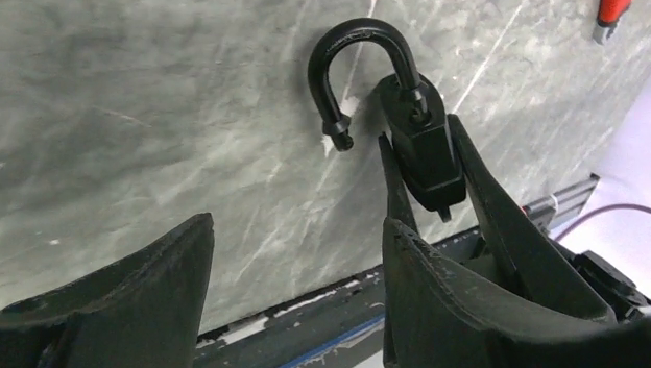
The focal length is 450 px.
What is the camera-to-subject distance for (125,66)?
0.454 feet

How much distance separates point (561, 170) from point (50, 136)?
564mm

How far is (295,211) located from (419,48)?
4.21 inches

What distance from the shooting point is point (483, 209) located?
0.648ft

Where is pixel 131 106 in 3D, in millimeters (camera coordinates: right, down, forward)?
(-64, -26, 147)

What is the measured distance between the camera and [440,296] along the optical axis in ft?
0.277

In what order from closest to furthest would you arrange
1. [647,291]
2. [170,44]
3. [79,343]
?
[79,343] → [170,44] → [647,291]

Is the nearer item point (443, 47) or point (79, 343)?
point (79, 343)

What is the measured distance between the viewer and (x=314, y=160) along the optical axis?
0.226 m

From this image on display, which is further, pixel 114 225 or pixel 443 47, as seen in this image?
pixel 443 47

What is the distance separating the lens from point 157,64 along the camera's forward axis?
0.145 meters

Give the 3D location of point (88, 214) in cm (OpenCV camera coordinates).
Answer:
(-8.4, 1.1, 15.7)

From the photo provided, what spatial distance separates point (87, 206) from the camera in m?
0.155

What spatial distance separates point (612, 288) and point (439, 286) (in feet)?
1.489

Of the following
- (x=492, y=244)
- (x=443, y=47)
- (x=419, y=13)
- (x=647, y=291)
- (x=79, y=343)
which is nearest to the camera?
(x=79, y=343)

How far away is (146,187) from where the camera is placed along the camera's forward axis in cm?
16.7

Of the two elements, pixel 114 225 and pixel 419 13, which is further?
pixel 419 13

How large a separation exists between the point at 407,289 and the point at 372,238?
20.3 centimetres

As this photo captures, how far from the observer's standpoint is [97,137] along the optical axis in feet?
0.473

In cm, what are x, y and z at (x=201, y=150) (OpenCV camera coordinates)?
(-4.9, -1.3, 17.6)

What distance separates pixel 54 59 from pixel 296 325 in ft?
0.747

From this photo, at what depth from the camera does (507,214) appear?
191 millimetres

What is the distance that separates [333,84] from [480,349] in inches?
6.27
